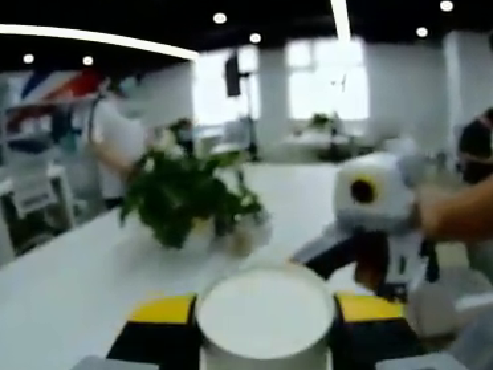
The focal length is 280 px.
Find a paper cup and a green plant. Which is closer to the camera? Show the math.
Paper cup: pixel (264, 317), depth ~ 8.9 cm
Green plant: pixel (176, 191), depth ~ 68.2 cm
Compare the depths: 8.9 < 68.2
Closer to the camera: paper cup
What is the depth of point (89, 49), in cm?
485.3
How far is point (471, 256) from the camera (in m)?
1.058
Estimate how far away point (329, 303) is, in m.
0.092
